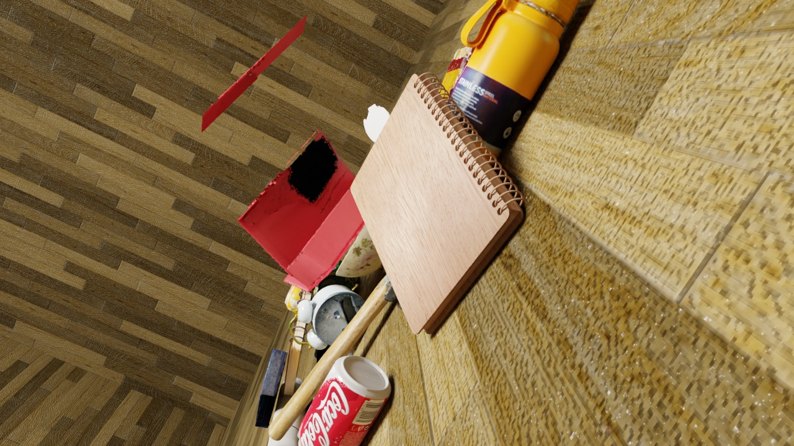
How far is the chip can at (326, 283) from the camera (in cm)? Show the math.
Edges: (312, 323), (358, 279)
Physical size across the line of sight ≈ 11.6 cm
Size in pixels = √((358 − 312)² + (323 − 279)²) = 64 px
Focal length ≈ 570 px
Distance from the camera = focal length × physical size / size in pixels = 570 × 11.6 / 64 = 103.3 cm
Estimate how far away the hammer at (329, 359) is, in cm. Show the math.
Edges: (391, 284), (271, 439)
Physical size across the line of sight ≈ 25.8 cm
Size in pixels = √((391 − 271)² + (439 − 284)²) = 196 px
Distance from the camera = focal length × physical size / size in pixels = 570 × 25.8 / 196 = 75.0 cm
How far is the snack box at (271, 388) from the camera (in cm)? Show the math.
Edges: (280, 350), (260, 427)
Physical size across the line of sight ≈ 13.5 cm
Size in pixels = √((280 − 260)² + (427 − 350)²) = 80 px
Distance from the camera = focal length × physical size / size in pixels = 570 × 13.5 / 80 = 96.2 cm
